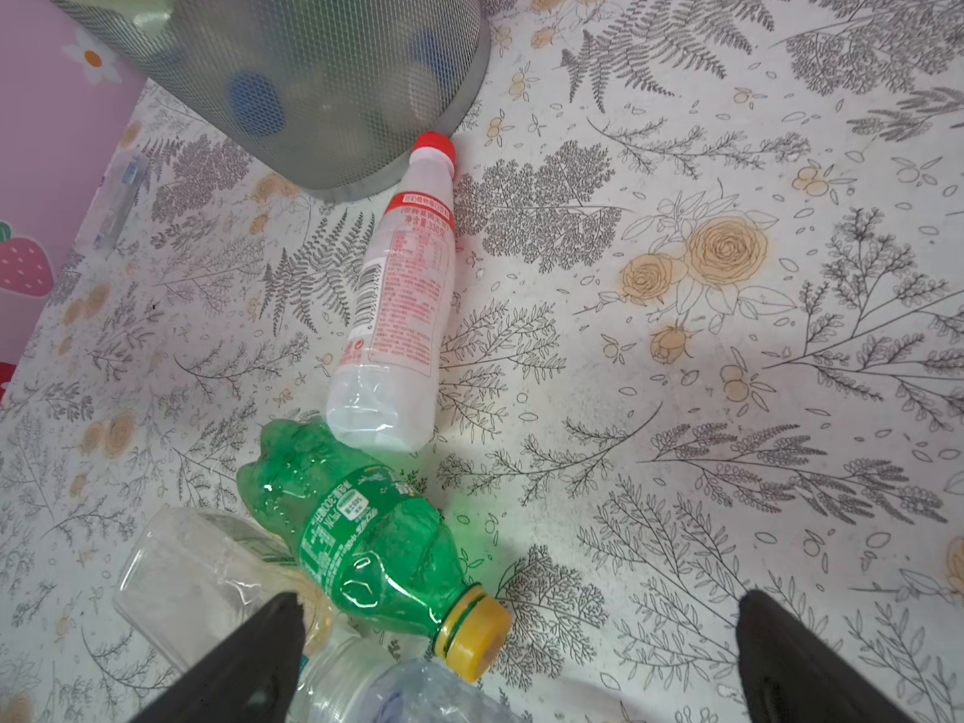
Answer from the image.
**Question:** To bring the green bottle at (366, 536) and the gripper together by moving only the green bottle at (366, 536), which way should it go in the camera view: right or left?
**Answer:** right

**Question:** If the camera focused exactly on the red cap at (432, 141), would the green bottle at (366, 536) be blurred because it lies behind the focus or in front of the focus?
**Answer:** in front of the focus

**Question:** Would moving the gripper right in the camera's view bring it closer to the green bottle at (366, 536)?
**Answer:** no

